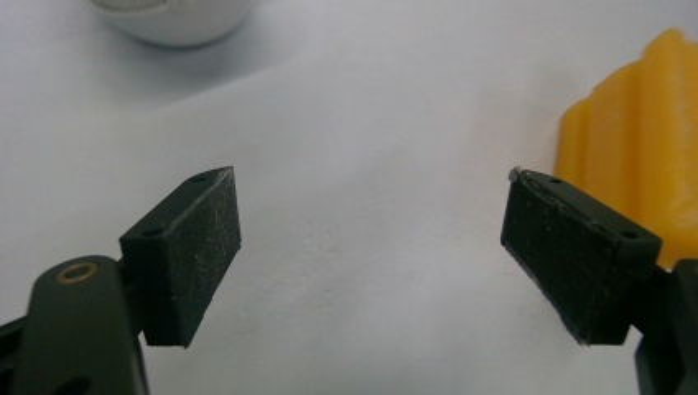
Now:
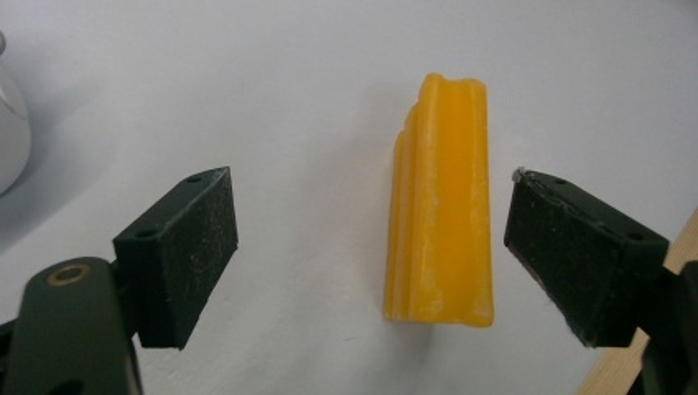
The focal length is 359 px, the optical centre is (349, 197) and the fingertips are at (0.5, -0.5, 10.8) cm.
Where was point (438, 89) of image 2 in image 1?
[679, 42]
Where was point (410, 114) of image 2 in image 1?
[616, 75]
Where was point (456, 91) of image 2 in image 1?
[693, 50]
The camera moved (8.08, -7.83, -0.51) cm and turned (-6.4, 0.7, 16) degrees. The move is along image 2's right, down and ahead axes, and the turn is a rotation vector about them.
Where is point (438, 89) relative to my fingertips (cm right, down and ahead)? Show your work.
Match in image 1: (679, 42)
Lens distortion: small
With the camera's turn undone = (679, 42) rotated by (6.4, -0.7, -16) degrees = (630, -98)
Parallax in x = 630 - 438 = 192 px
Pixels from centre = 630 - 349 = 281 px
Depth = (focal length * move right - pixels from centre * move ahead) / parallax = (359 * 8.08 - 281 * (-0.51)) / 192 = (2900.72 - (-143.31)) / 192 = 3044.03 / 192 = 15.9 cm
Right of the camera = (x - centre x) * depth / focal length = (438 - 349) * 15.9 / 359 = 3.9 cm
Down from the camera = (y - centre y) * depth / focal length = (89 - 197) * 15.9 / 359 = -4.8 cm
From the fingertips = (right, down, depth) - fingertips = (3.9, -4.8, 15.9) - (0.5, -0.5, 10.8) = (3.4, -4.3, 5.1) cm
If I closed now, would that point be between the fingertips? no
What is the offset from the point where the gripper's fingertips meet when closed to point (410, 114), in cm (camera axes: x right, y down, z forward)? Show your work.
Match in image 1: (616, 75)
Lens distortion: small
With the camera's turn undone = (616, 75) rotated by (6.4, -0.7, -16) degrees = (573, -43)
Parallax in x = 573 - 410 = 163 px
Pixels from centre = 573 - 349 = 224 px
Depth = (focal length * move right - pixels from centre * move ahead) / parallax = (359 * 8.08 - 224 * (-0.51)) / 163 = (2900.72 - (-114.24)) / 163 = 3014.96 / 163 = 18.5 cm
Right of the camera = (x - centre x) * depth / focal length = (410 - 349) * 18.5 / 359 = 3.1 cm
Down from the camera = (y - centre y) * depth / focal length = (114 - 197) * 18.5 / 359 = -4.3 cm
From the fingertips = (right, down, depth) - fingertips = (3.1, -4.3, 18.5) - (0.5, -0.5, 10.8) = (2.6, -3.8, 7.7) cm
If I closed now, would that point be between the fingertips? no
